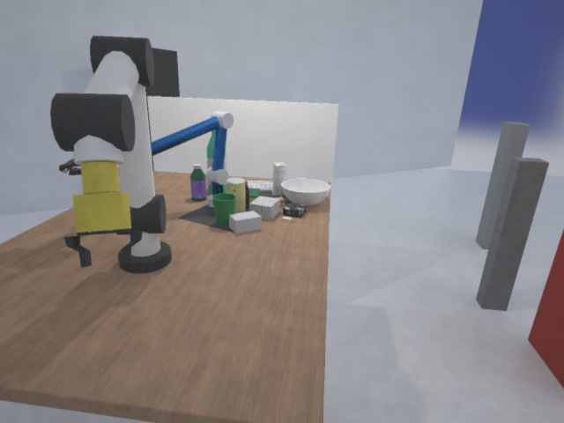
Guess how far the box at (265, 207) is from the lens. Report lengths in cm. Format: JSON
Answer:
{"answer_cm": 125}
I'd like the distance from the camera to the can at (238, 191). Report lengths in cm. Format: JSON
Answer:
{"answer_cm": 126}
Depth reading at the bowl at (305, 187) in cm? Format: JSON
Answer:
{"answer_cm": 151}
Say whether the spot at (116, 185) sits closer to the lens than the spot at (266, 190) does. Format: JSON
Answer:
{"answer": true}
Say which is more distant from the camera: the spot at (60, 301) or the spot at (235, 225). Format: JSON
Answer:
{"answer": "spot at (235, 225)"}
